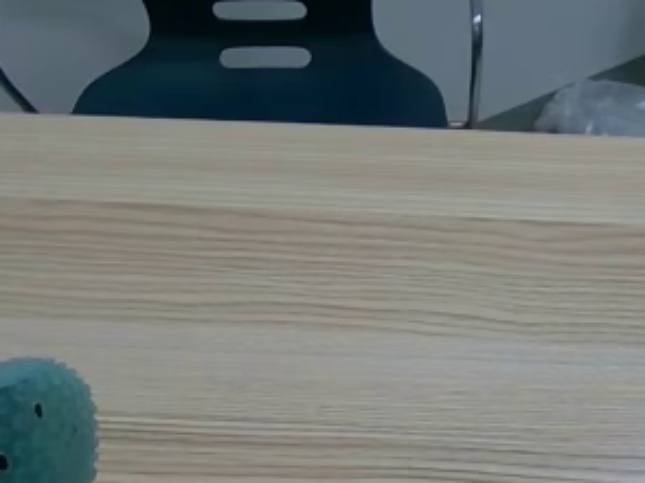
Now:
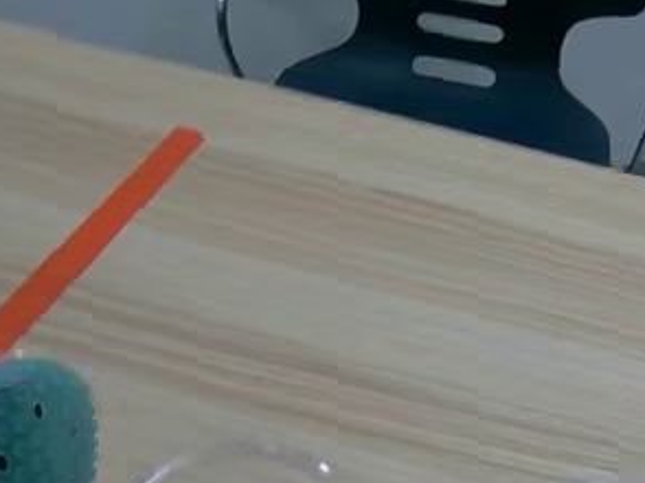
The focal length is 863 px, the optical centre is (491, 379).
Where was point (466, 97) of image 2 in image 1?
[282, 83]
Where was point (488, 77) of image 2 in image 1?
[302, 57]
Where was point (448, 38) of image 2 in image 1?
[251, 23]
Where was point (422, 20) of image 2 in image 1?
[218, 10]
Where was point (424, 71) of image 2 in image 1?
[233, 63]
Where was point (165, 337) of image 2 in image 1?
out of view
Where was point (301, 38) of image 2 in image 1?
[99, 55]
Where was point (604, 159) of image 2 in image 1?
[437, 120]
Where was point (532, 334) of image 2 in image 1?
[293, 334]
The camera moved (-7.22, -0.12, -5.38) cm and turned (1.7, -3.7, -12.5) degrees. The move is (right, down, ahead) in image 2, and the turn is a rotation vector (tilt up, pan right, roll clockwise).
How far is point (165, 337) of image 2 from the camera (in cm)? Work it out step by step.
Same point in image 1: out of view, so can't triangulate
Depth by eye: about 37.7 cm
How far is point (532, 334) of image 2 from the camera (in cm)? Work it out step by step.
Same point in image 1: (293, 334)
Lens distortion: small
With the camera's turn undone = (293, 334) rotated by (-1.7, 3.7, 12.5) degrees = (362, 325)
Disparity in x = 362 - 532 = -170 px
Pixels from centre = 362 - 491 = -129 px
Depth = (focal length * move right - pixels from centre * move ahead) / disparity = (863 * (-7.22) - (-129) * (-5.38)) / (-170) = (-6230.86 - 694.02) / (-170) = -6924.88 / (-170) = 40.7 cm
